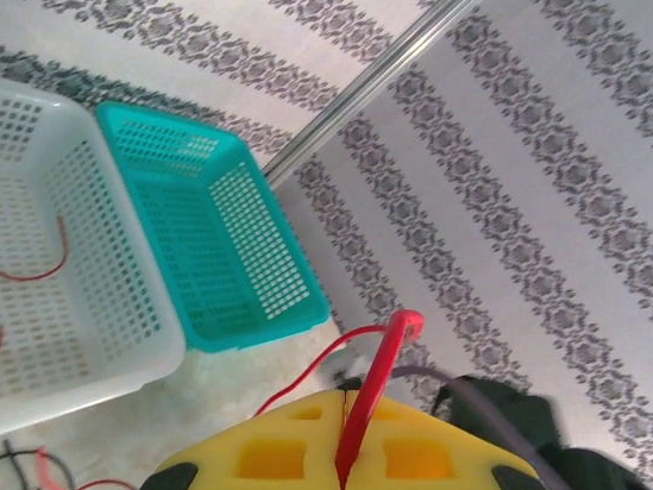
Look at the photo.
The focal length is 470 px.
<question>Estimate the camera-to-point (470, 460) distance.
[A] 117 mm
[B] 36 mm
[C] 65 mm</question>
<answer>[C] 65 mm</answer>
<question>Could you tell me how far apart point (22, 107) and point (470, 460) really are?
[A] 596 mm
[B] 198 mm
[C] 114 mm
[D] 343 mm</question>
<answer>[A] 596 mm</answer>
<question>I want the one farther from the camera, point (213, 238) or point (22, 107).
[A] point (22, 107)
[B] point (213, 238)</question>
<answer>[B] point (213, 238)</answer>
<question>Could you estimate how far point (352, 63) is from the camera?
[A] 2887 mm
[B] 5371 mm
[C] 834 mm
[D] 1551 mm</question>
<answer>[C] 834 mm</answer>
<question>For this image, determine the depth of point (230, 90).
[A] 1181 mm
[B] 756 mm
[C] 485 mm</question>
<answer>[B] 756 mm</answer>
